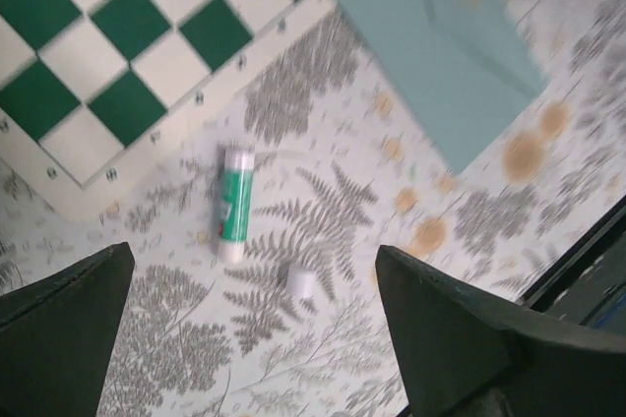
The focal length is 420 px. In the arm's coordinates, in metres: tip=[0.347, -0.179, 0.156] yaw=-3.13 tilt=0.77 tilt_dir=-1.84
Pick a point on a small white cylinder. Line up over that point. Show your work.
Small white cylinder: at (299, 288)
Going straight down, the gripper lands at: (198, 200)
Offset right in the picture ~ 0.068 m
Offset up in the picture ~ -0.064 m
Picture right, in the arm's axes = (cos(yaw), sin(yaw)) = (cos(-3.13), sin(-3.13)) = (-1.000, -0.012)
Picture up, in the arm's axes = (-sin(yaw), cos(yaw)) = (0.012, -1.000)
Move = offset right * picture right + offset up * picture up = 0.068 * (-1.000, -0.012) + (-0.064) * (0.012, -1.000) = (-0.069, 0.063) m
New position = tip + move = (0.347, -0.179) + (-0.069, 0.063) = (0.278, -0.116) m
Distance to move = sqrt((-0.069)**2 + 0.063**2) = 0.093 m
Lined up already (within 0.02 m)? 0.093 >= 0.02, so no
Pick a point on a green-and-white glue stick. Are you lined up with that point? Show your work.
Green-and-white glue stick: at (238, 163)
Going straight down, the gripper lands at: (198, 200)
Offset right in the picture ~ 0.024 m
Offset up in the picture ~ 0.026 m
Picture right, in the arm's axes = (cos(yaw), sin(yaw)) = (cos(-3.13), sin(-3.13)) = (-1.000, -0.012)
Picture up, in the arm's axes = (-sin(yaw), cos(yaw)) = (0.012, -1.000)
Move = offset right * picture right + offset up * picture up = 0.024 * (-1.000, -0.012) + 0.026 * (0.012, -1.000) = (-0.024, -0.026) m
New position = tip + move = (0.347, -0.179) + (-0.024, -0.026) = (0.323, -0.205) m
Distance to move = sqrt((-0.024)**2 + (-0.026)**2) = 0.035 m
Lined up (within 0.02 m)? 0.035 >= 0.02, so no
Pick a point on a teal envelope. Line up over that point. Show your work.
Teal envelope: at (424, 8)
Going straight down, the gripper lands at: (198, 200)
Offset right in the picture ~ 0.166 m
Offset up in the picture ~ 0.137 m
Picture right, in the arm's axes = (cos(yaw), sin(yaw)) = (cos(-3.13), sin(-3.13)) = (-1.000, -0.012)
Picture up, in the arm's axes = (-sin(yaw), cos(yaw)) = (0.012, -1.000)
Move = offset right * picture right + offset up * picture up = 0.166 * (-1.000, -0.012) + 0.137 * (0.012, -1.000) = (-0.164, -0.139) m
New position = tip + move = (0.347, -0.179) + (-0.164, -0.139) = (0.183, -0.318) m
Distance to move = sqrt((-0.164)**2 + (-0.139)**2) = 0.215 m
Lined up already (within 0.02 m)? 0.215 >= 0.02, so no
